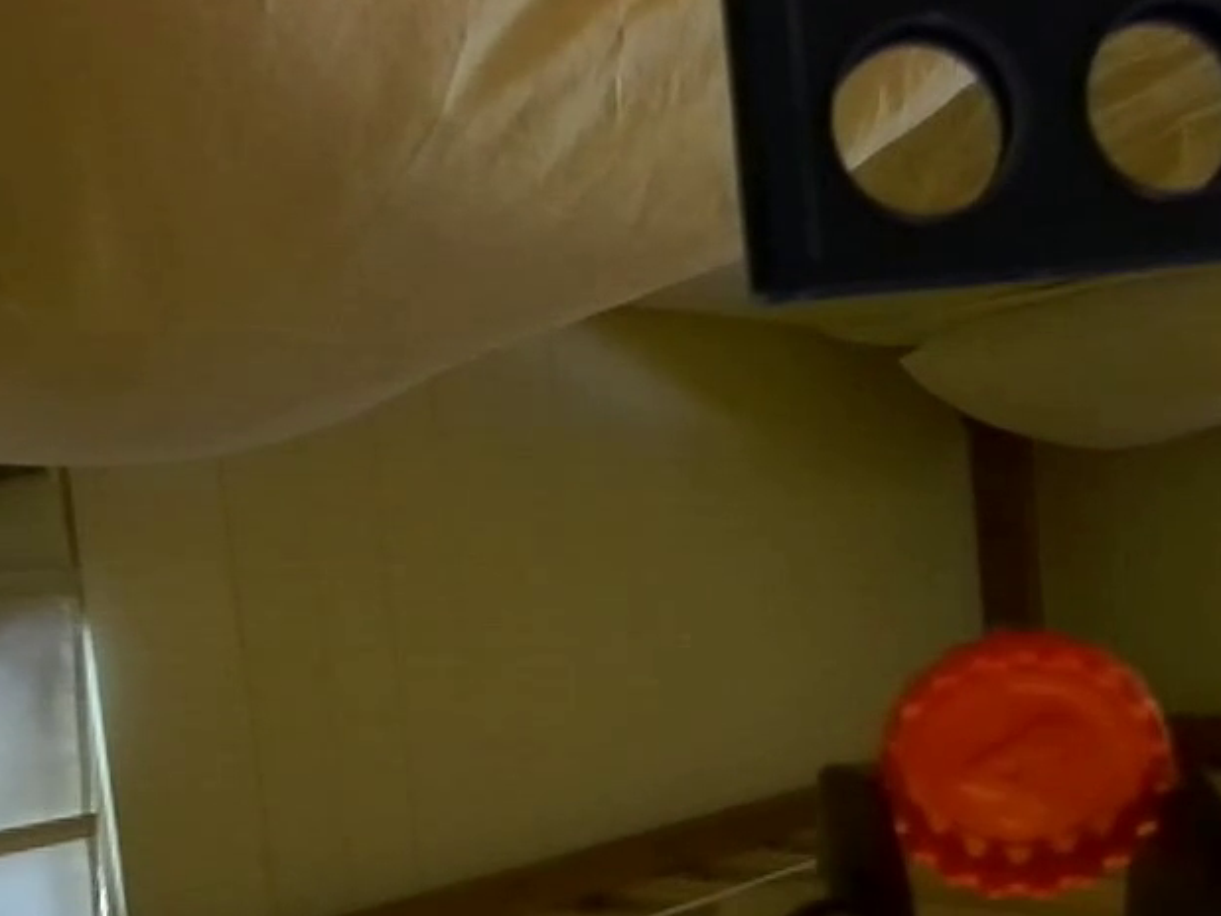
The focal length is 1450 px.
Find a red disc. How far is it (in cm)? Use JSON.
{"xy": [1030, 749], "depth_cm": 16.2}
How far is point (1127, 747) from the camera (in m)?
0.16
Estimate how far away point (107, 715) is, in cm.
129.5
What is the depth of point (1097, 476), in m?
2.08
